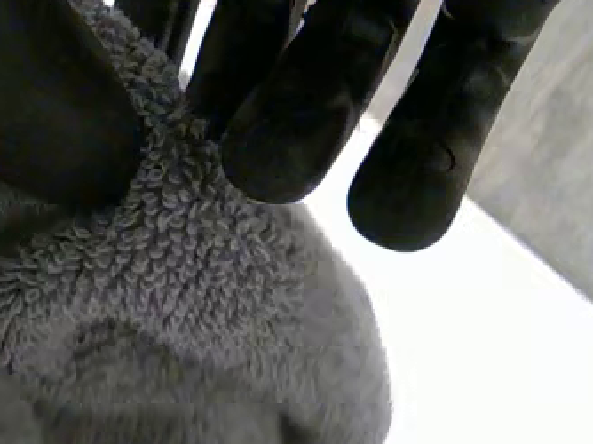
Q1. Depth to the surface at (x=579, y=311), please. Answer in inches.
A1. 23.8 in

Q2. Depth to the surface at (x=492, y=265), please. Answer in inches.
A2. 23.3 in

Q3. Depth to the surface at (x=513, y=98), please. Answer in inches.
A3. 26.2 in

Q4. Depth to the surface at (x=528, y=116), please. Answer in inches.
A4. 26.0 in

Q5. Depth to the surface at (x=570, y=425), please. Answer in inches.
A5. 17.5 in

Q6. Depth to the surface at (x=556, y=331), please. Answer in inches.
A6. 21.9 in

